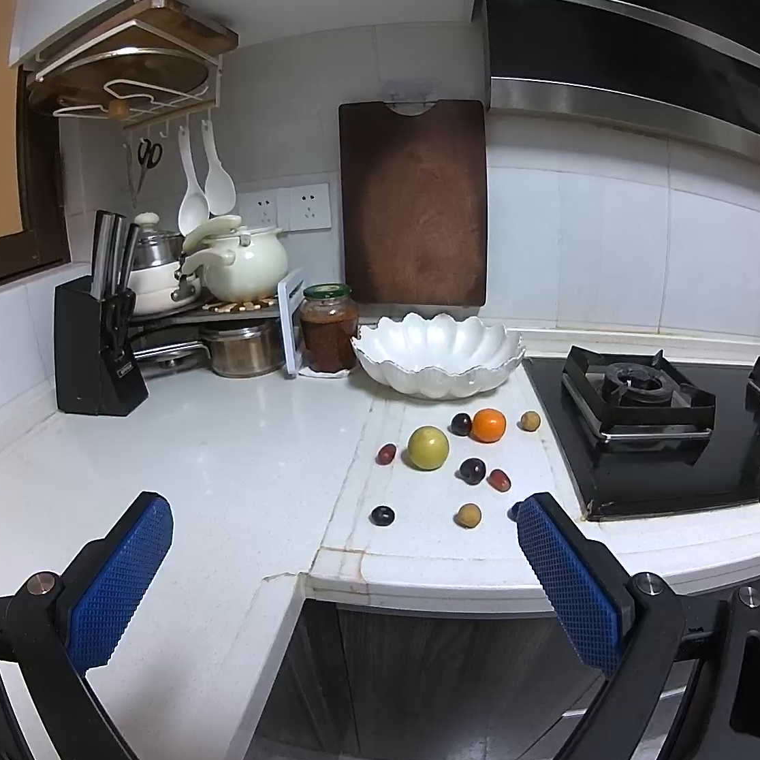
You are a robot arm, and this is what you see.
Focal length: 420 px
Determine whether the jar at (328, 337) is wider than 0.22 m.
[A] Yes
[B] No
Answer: B
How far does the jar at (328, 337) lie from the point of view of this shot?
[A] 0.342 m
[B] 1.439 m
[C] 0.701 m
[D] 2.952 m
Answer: C
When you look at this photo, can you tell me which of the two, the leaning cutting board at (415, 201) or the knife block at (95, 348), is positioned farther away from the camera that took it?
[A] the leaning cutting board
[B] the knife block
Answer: A
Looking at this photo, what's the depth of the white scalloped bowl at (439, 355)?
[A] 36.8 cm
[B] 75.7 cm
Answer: B
